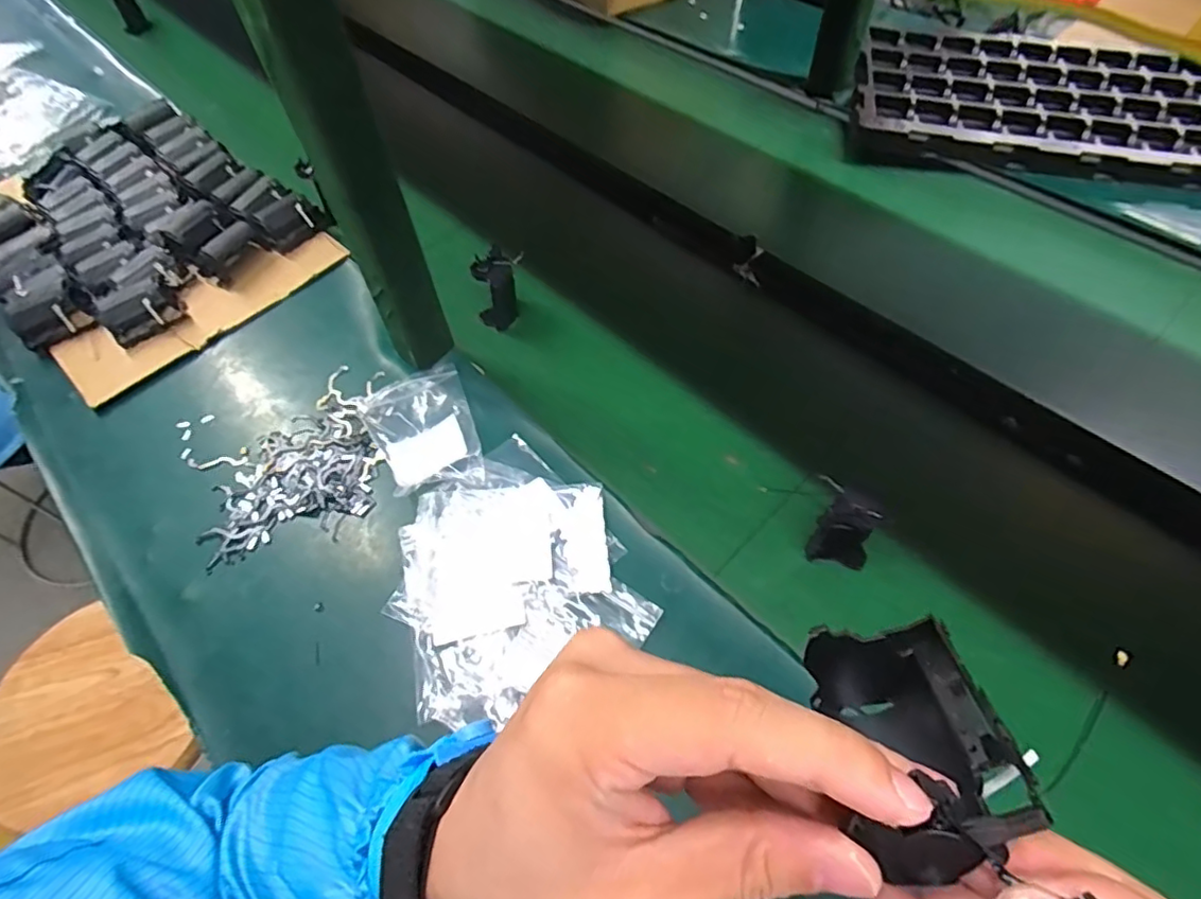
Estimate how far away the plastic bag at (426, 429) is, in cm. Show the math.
Endpoints: (396, 382), (440, 476)
Real size ≈ 9.4 cm
Apparent size = √((440 - 396)² + (476 - 382)²) = 104 px
Focal length ≈ 610 px
Distance from the camera = focal length × real size / apparent size = 610 × 9.4 / 104 = 55.1 cm
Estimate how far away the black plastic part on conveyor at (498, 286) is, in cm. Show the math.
Endpoints: (496, 245), (492, 328)
Real size ≈ 8.6 cm
Apparent size = √((496 - 492)² + (328 - 245)²) = 83 px
Distance from the camera = focal length × real size / apparent size = 610 × 8.6 / 83 = 63.2 cm
